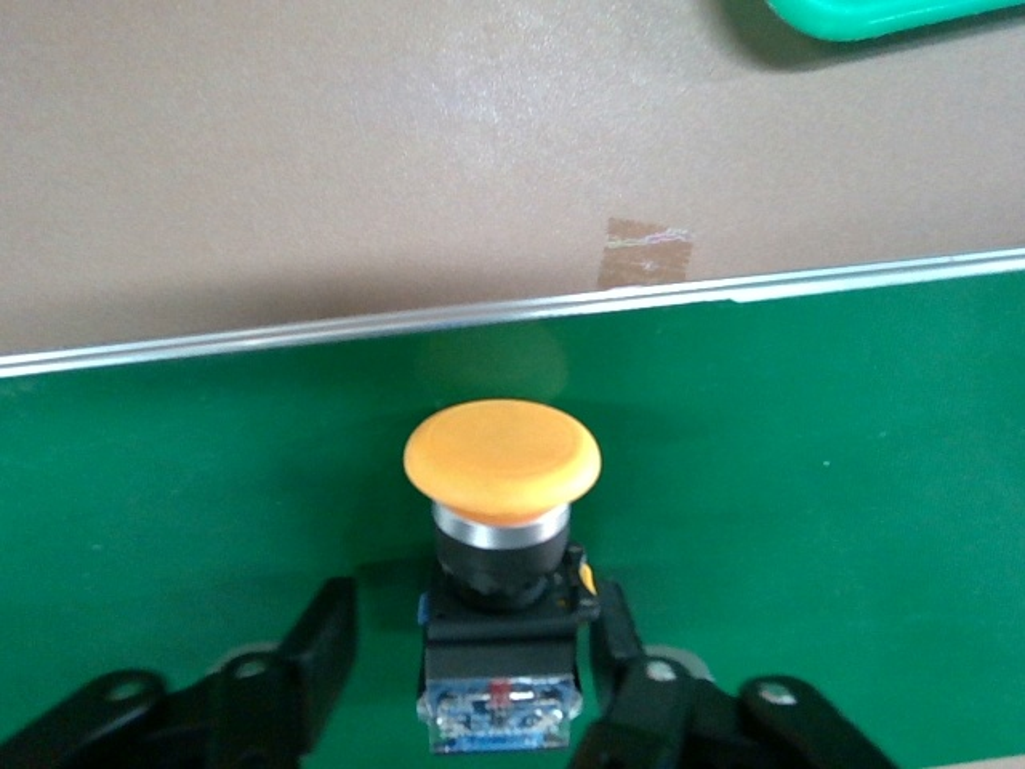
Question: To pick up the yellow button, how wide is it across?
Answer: 3.9 cm

